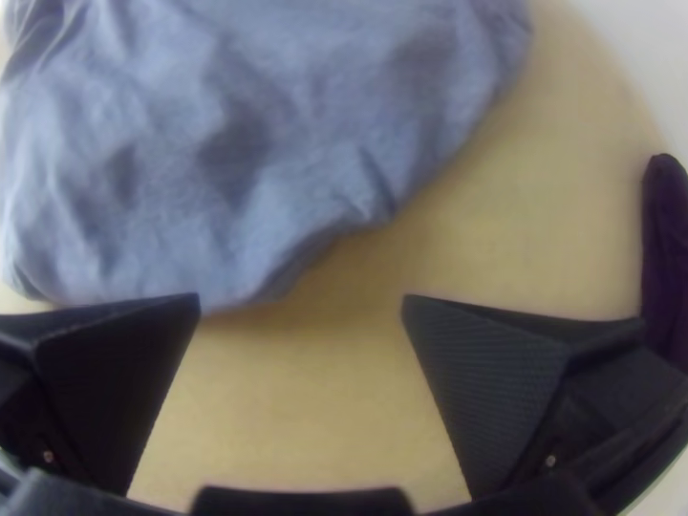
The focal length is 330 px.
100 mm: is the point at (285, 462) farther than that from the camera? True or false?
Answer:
true
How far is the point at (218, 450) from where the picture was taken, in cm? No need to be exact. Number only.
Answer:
16
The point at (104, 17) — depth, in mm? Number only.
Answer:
151
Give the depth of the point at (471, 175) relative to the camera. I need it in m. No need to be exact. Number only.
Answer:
0.19
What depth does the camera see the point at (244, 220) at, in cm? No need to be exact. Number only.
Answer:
15
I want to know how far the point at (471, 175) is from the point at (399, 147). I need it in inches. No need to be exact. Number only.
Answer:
2
